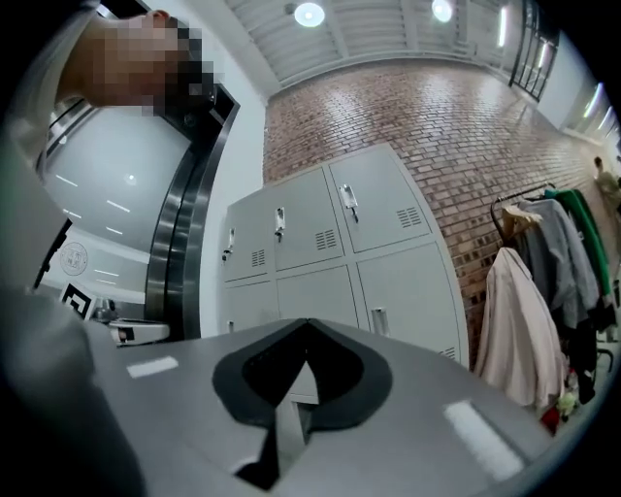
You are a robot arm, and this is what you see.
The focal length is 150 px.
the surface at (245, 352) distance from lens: 5.5 centimetres
